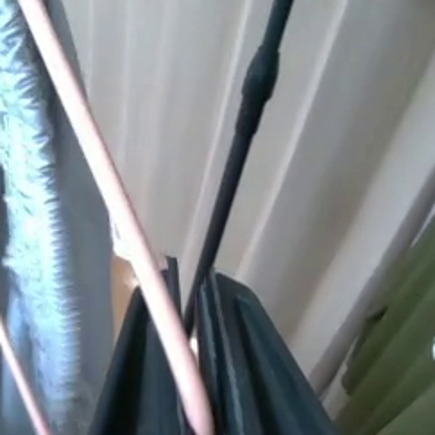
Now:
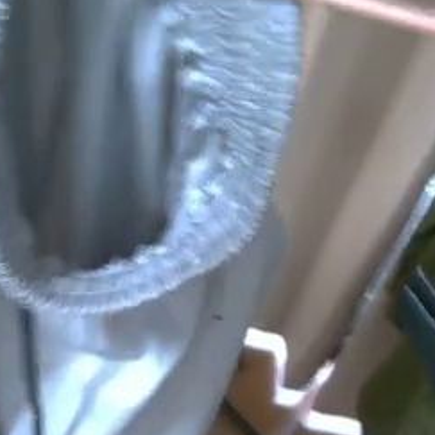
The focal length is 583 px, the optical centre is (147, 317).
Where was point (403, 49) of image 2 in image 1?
[369, 156]
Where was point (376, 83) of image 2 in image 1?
[347, 182]
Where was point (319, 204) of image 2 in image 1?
[299, 282]
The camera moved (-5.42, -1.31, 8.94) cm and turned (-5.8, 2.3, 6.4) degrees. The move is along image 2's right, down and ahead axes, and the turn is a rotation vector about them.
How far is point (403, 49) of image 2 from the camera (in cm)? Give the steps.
Same point in image 1: (369, 156)
Lens distortion: too large to triangulate
Depth by eye: about 61.2 cm
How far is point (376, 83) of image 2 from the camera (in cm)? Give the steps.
Same point in image 1: (347, 182)
Lens distortion: small
Corrected for the turn = (347, 182) rotated by (5.8, -2.3, -6.4) degrees = (307, 99)
Shift in x = 307 - 376 = -69 px
Pixels from centre = 307 - 147 = 160 px
Depth = (focal length * move right - pixels from centre * move ahead) / shift = (583 * (-5.42) - 160 * 8.94) / (-69) = (-3159.86 - 1430.4) / (-69) = -4590.26 / (-69) = 66.5 cm
